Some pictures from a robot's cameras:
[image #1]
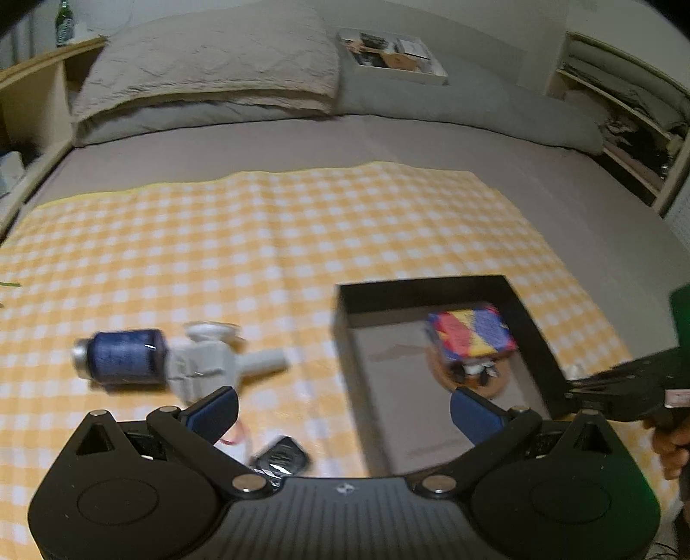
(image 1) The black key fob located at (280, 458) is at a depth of 23.8 centimeters.
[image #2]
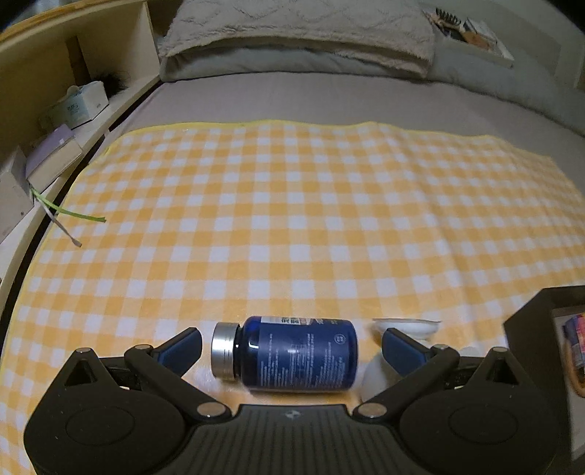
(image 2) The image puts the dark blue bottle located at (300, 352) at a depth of 15.8 centimeters.
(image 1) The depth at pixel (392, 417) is 28.5 centimeters.
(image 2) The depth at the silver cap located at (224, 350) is 16.3 centimeters.
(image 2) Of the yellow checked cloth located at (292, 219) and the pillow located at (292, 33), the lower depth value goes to the yellow checked cloth.
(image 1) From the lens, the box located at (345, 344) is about 27.7 centimeters away.
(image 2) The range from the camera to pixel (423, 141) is 38.5 centimeters.
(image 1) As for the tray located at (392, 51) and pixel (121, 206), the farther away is the tray located at (392, 51).
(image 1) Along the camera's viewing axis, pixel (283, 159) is 58.5 centimeters out.
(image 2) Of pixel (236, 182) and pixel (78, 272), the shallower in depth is pixel (78, 272).
